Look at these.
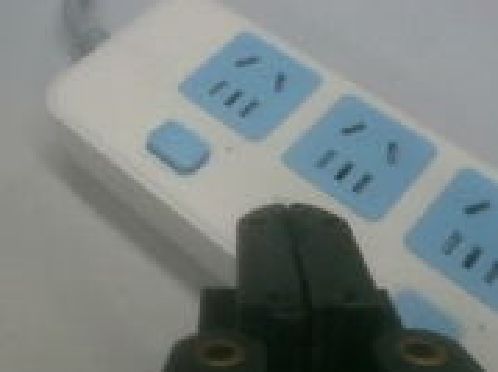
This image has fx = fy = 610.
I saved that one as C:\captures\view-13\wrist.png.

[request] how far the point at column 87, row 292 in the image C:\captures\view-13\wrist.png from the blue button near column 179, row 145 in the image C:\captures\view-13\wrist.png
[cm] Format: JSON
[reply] {"result_cm": 5.5}
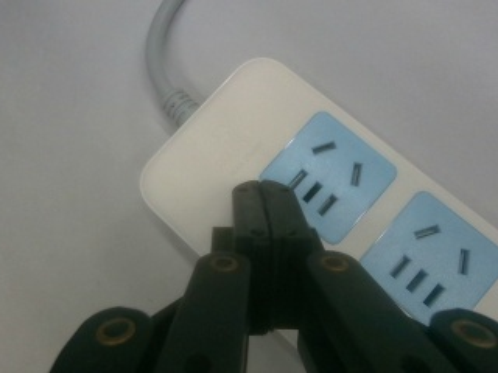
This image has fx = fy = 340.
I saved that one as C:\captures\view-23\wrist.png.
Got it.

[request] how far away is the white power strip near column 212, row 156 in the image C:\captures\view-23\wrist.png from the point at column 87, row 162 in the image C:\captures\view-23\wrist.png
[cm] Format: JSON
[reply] {"result_cm": 6.7}
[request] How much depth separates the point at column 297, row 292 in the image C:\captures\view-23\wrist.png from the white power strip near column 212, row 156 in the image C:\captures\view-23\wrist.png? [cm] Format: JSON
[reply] {"result_cm": 3.8}
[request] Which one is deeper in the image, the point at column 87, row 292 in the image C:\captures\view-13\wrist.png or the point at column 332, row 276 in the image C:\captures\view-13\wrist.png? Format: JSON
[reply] {"result": "point at column 87, row 292 in the image C:\\captures\\view-13\\wrist.png"}
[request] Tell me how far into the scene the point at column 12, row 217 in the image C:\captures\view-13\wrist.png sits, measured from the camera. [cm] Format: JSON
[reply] {"result_cm": 20.0}
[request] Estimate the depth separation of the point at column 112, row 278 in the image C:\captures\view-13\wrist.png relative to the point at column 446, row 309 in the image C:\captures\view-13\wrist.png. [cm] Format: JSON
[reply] {"result_cm": 3.5}
